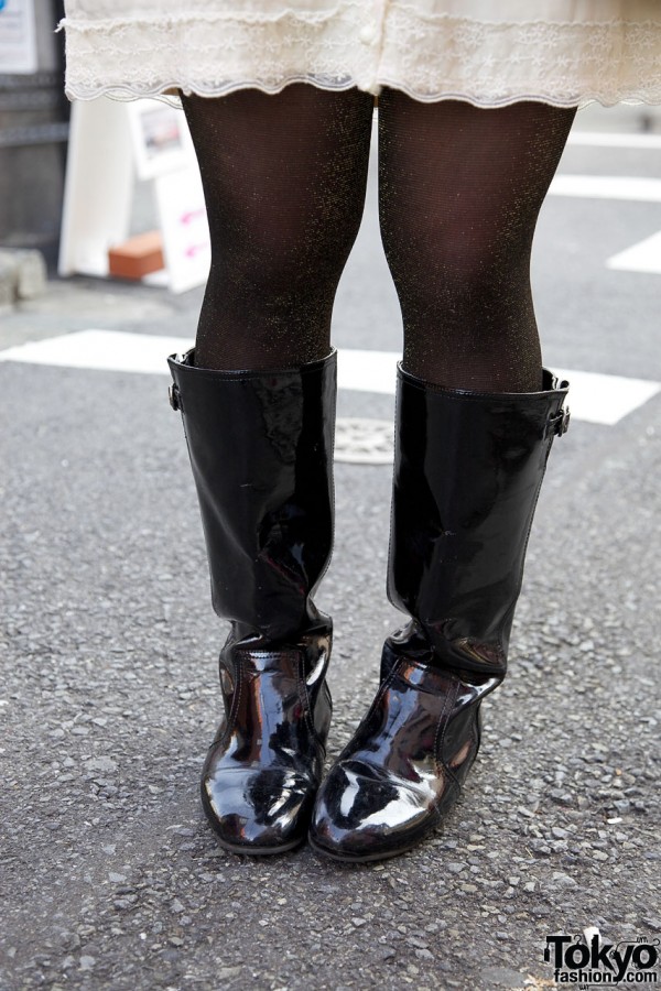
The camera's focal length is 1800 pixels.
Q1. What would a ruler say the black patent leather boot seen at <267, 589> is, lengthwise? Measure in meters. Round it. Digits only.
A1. 0.4

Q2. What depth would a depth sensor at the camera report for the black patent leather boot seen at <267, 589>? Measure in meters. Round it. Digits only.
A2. 1.4

